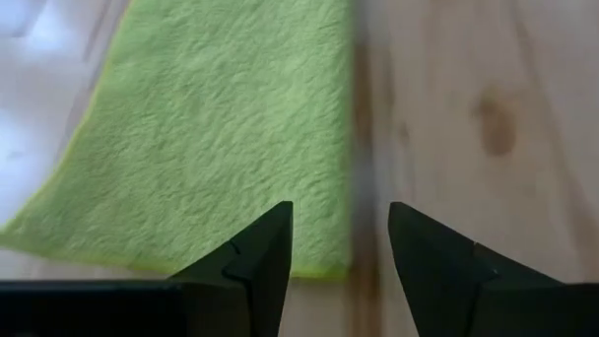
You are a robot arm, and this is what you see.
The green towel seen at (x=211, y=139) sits 179 millimetres from the camera.
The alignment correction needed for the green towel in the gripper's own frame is 70 millimetres to the left and 7 millimetres up.
